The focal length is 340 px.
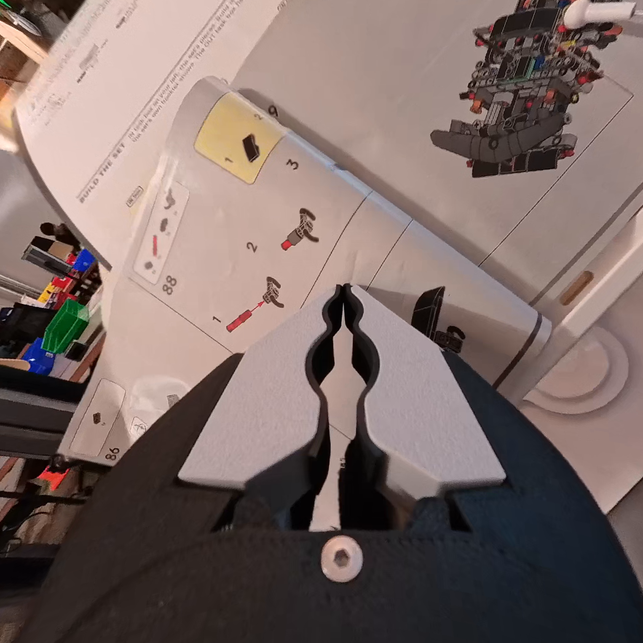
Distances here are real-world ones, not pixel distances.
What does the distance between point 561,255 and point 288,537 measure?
16.5 centimetres

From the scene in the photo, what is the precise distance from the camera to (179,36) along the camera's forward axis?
0.203m

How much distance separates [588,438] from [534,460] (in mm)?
262

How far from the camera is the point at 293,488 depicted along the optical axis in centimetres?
7.1

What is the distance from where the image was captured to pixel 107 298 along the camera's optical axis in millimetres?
195

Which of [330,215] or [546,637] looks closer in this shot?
[546,637]

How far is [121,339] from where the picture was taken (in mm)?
195

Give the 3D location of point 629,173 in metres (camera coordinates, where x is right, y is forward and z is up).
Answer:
(0.140, 0.145, 0.067)

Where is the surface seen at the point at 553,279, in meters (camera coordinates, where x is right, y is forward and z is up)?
(0.108, 0.150, 0.020)

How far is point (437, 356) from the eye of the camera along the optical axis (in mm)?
92

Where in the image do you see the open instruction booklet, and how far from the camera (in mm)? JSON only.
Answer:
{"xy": [290, 234], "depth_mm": 148}

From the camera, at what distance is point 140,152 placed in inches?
7.82

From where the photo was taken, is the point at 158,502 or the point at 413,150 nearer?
the point at 158,502

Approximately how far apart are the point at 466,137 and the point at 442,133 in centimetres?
1.2

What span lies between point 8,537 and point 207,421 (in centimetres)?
259.2

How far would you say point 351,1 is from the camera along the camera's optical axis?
0.543ft

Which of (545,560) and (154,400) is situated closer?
(545,560)

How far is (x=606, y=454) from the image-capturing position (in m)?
0.241
